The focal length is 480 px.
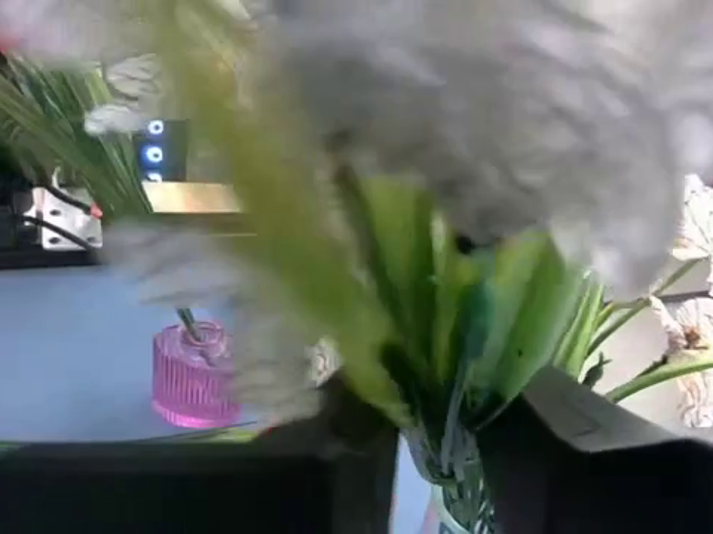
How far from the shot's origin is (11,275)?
46.8cm

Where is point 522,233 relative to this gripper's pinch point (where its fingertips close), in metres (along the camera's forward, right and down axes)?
(-0.036, 0.006, -0.022)

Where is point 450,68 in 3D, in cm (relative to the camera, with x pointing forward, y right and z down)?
(6.5, 1.3, -2.7)

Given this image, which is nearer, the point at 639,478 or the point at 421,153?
the point at 639,478

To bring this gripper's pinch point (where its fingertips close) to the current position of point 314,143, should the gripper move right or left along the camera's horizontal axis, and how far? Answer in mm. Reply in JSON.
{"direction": "left", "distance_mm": 26}

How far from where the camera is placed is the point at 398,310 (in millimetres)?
80

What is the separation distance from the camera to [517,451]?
2.87 inches

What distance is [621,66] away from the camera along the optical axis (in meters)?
0.063

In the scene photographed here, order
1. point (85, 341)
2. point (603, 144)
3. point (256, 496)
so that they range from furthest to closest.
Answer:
point (85, 341), point (603, 144), point (256, 496)

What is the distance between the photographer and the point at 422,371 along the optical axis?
0.264 ft

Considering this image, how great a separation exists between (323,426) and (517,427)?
0.031 m

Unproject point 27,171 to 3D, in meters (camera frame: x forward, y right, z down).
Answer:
(0.443, -0.287, -0.084)

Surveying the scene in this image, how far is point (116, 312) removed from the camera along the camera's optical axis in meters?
0.462

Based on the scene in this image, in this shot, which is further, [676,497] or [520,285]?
[520,285]

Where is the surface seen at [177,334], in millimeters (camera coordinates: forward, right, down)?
(360, -128, 49)

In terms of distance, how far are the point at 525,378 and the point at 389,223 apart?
3.3cm

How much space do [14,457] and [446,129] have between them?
0.059m

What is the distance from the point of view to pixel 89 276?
493 mm

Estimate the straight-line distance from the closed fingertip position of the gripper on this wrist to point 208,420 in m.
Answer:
0.314

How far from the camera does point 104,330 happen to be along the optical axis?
0.441 m

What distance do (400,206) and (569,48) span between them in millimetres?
32

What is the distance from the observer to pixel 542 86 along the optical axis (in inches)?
2.54

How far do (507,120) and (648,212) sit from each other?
0.083ft

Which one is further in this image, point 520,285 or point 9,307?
point 9,307

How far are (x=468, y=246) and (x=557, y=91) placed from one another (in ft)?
0.084

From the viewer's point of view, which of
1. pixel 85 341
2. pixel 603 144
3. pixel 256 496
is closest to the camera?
pixel 256 496

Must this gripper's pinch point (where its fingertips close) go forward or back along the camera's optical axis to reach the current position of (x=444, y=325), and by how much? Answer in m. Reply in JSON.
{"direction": "back", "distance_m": 0.029}
